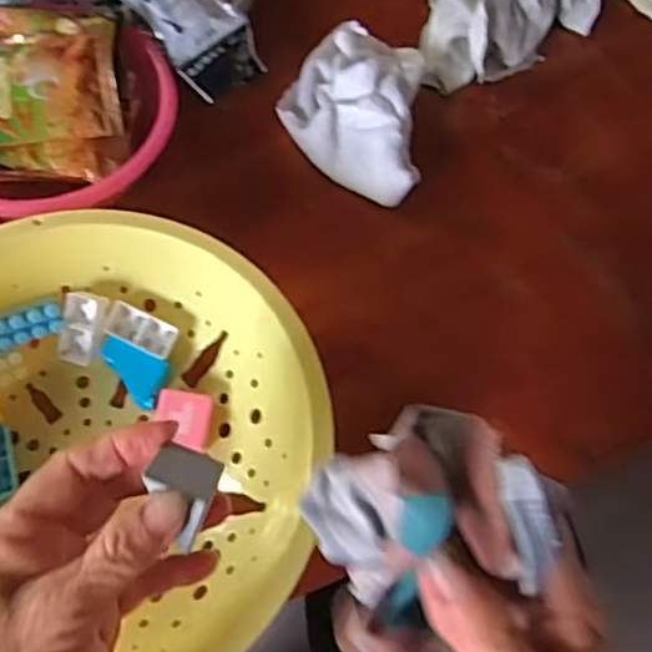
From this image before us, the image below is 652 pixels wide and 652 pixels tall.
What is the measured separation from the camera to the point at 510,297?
19.25 inches

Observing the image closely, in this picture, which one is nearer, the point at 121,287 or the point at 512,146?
the point at 121,287

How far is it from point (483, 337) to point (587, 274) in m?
0.090

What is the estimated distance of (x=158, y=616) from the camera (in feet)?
1.284

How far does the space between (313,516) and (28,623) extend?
10.6cm

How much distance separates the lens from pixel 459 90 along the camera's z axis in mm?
562

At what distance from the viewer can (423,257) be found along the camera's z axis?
0.499 meters

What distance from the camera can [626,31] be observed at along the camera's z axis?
0.601m

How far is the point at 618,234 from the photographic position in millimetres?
519

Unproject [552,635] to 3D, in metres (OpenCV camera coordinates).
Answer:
(0.072, 0.098, 0.260)

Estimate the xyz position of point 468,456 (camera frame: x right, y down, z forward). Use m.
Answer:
(0.047, 0.042, 0.261)

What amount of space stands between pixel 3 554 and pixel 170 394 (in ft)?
0.523

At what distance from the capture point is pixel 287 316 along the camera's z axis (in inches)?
16.11

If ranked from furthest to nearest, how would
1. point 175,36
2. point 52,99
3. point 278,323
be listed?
point 175,36 → point 52,99 → point 278,323

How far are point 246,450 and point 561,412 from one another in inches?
7.46

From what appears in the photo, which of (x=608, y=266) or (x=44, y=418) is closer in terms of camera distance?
(x=44, y=418)

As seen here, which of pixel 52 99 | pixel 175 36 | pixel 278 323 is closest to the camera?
pixel 278 323

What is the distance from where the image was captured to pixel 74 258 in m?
0.439

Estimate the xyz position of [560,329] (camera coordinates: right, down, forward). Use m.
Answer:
(0.146, 0.000, 0.484)

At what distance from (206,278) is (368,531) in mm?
203

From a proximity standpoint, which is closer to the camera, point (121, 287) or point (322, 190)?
point (121, 287)

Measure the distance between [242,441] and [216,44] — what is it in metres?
0.266

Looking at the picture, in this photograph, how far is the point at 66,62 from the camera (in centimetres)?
46.3
